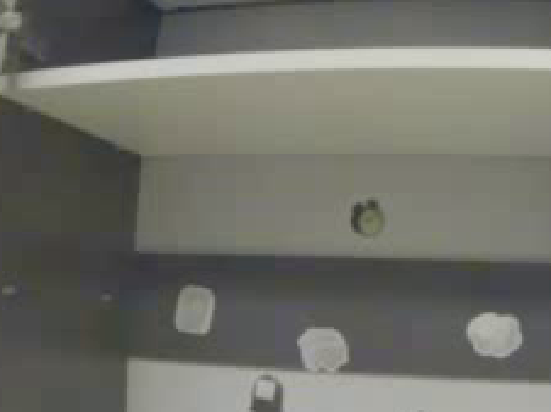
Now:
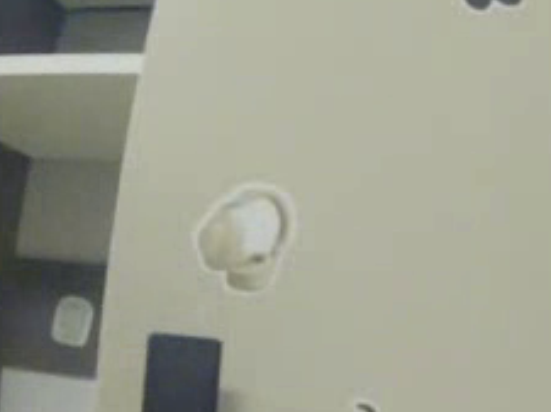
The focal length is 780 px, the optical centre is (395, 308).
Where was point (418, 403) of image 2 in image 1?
moved
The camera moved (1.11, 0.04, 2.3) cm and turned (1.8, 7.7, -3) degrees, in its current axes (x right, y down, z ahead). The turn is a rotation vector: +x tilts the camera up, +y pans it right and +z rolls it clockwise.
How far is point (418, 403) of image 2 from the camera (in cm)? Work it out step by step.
Same point in image 1: it moved, so can't triangulate
Estimated depth ≈ 38.6 cm
